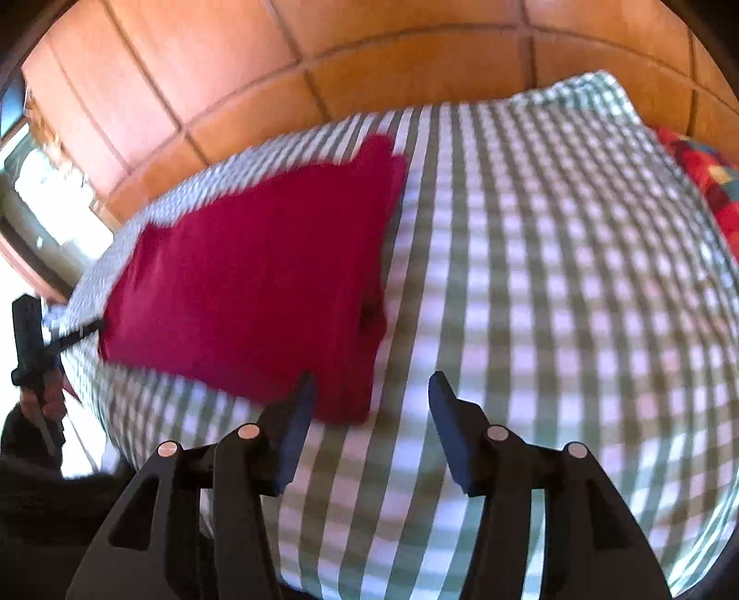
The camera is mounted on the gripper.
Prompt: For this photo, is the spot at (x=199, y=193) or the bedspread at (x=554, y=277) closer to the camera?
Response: bedspread at (x=554, y=277)

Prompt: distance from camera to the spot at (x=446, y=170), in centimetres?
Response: 26.0

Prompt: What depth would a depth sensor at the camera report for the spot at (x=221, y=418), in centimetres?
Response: 18.2

